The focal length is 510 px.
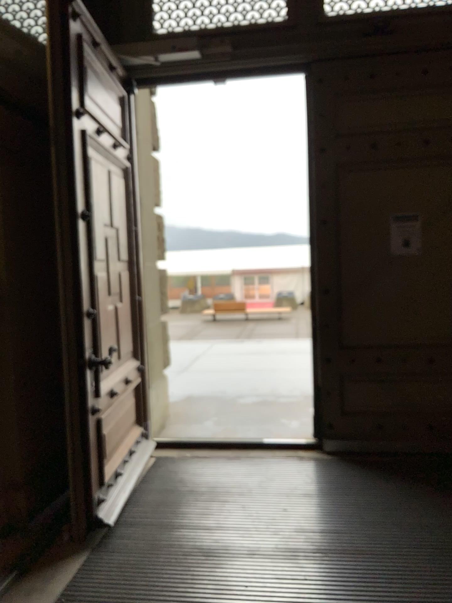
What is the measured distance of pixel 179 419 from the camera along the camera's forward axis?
4672 millimetres

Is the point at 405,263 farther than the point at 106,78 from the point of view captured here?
Yes

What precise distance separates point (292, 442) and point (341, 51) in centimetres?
295

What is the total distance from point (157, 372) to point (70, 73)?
280 centimetres

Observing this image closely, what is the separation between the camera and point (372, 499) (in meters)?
3.07

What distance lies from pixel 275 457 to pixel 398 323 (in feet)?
4.44

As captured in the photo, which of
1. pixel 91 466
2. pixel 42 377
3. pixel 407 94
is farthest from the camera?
pixel 407 94

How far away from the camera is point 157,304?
4770 millimetres

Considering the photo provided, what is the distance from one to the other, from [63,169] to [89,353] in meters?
0.96

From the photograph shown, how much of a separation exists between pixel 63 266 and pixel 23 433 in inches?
45.3

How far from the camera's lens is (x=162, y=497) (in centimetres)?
321

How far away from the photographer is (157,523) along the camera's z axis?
289cm

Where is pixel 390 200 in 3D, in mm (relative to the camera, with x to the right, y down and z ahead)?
(1196, -726, 3725)

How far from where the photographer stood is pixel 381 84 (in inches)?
144

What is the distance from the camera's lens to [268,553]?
2.55 meters

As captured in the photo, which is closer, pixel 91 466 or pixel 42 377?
pixel 91 466

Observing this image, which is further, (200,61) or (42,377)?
(200,61)

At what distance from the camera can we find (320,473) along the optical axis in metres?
3.48

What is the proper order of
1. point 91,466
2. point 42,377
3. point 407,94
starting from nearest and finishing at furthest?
1. point 91,466
2. point 42,377
3. point 407,94

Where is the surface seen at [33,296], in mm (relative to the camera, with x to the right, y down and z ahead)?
(-1171, -18, 3080)

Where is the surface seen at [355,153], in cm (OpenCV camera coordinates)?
(94, -107, 374)

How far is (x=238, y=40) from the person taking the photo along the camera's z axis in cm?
371

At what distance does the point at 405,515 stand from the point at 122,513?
1618 mm
